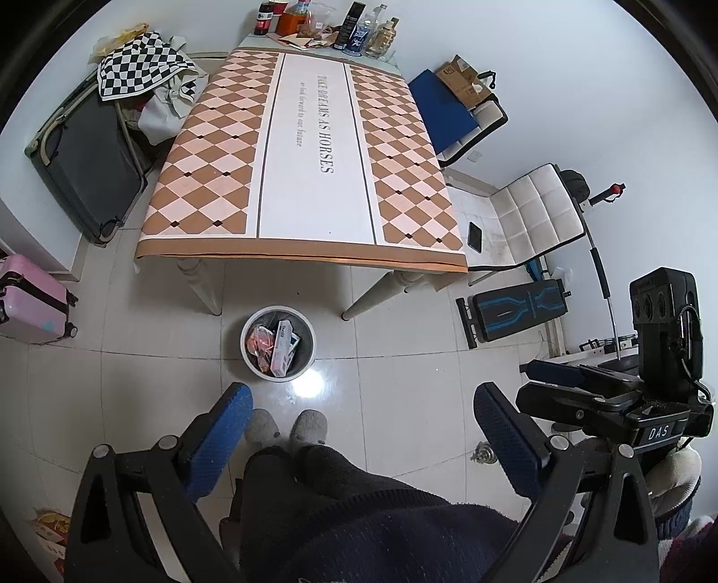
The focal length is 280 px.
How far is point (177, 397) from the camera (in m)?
0.83
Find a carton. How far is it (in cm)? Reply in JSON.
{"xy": [280, 347], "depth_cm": 84.3}
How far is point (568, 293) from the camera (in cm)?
176.2
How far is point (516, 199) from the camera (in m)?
1.12
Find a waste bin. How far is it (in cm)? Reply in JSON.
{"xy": [251, 359], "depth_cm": 79.3}
